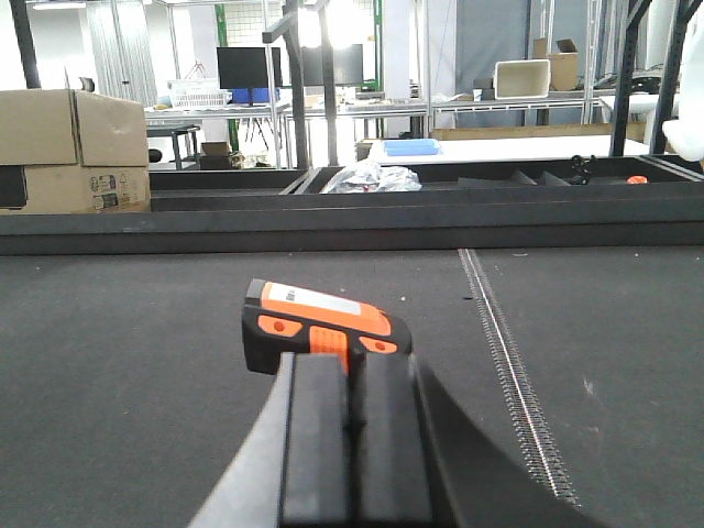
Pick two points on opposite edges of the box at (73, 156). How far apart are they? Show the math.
Actual span ≈ 21.3 cm
Endpoints: (72, 92), (74, 212)
Span in pixels = √((74 - 72)² + (212 - 92)²) = 120 px
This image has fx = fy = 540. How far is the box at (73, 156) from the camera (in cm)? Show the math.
Distance = focal length · actual span / span in pixels = 540 · 21.3 / 120 = 95.8 cm
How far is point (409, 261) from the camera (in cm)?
88.4
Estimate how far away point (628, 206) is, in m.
0.89
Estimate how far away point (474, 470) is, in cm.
8.3
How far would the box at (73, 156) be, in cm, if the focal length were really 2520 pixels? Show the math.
Distance = focal length · actual span / span in pixels = 2520 · 21.3 / 120 = 447.3 cm
